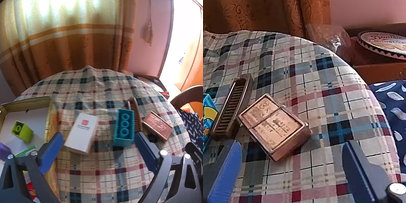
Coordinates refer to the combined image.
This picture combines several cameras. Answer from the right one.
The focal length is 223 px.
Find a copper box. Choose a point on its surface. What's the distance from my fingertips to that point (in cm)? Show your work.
Where the fingertips would meet: at (292, 148), depth ~ 12.9 cm
Copper box: at (275, 127), depth ~ 19.8 cm
Forward = object depth - fingertip depth = 19.8 - 12.9 = 6.9 cm
Right of the fingertips ~ -1.5 cm
Down from the fingertips ~ 0.0 cm
Total distance = sqrt(forward**2 + right**2 + down**2) = sqrt(6.9**2 + (-1.5)**2 + 0.0**2) = 7.1 cm
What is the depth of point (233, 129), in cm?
22.7
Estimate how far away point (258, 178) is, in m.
0.179
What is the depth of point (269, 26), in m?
0.707
